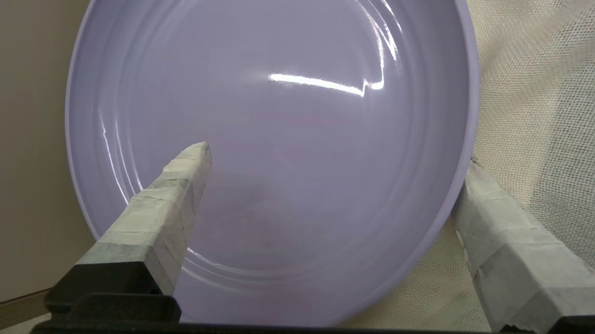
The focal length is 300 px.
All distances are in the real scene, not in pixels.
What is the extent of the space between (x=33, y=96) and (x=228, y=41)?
123 mm

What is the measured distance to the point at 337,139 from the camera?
0.408ft

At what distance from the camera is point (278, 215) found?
131 mm

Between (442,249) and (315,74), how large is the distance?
8.5 centimetres

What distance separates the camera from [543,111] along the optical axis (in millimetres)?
95

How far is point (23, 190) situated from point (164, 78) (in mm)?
109

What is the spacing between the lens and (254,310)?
0.401ft

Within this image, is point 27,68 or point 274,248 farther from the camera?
point 27,68

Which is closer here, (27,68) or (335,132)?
(335,132)

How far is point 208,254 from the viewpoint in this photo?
0.454 ft

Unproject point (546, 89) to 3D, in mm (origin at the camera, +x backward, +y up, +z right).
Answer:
(-94, 25, 78)

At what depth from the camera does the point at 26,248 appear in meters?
0.18

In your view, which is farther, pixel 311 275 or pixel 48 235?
pixel 48 235

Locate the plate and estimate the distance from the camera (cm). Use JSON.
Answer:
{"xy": [279, 115], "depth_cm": 13.3}

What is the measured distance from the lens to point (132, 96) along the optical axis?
168 millimetres

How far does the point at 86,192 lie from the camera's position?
0.16 metres

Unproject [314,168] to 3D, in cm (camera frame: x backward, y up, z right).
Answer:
(-12.7, 0.0, 0.6)

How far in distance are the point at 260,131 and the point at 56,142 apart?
143 mm
